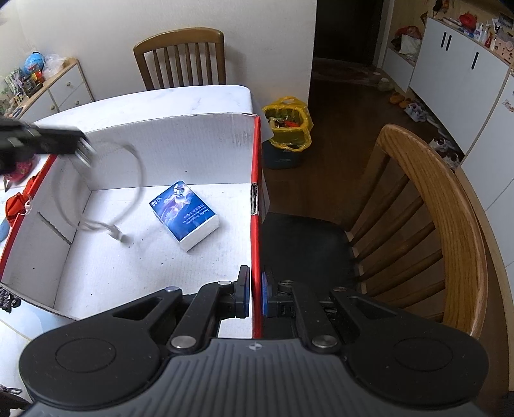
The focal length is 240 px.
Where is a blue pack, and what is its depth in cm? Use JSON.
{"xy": [184, 213], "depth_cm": 26.0}
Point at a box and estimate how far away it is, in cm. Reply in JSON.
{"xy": [180, 141], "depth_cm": 25.7}
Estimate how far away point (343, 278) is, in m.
0.59
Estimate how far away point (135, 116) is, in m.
0.44
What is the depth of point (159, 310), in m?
0.07
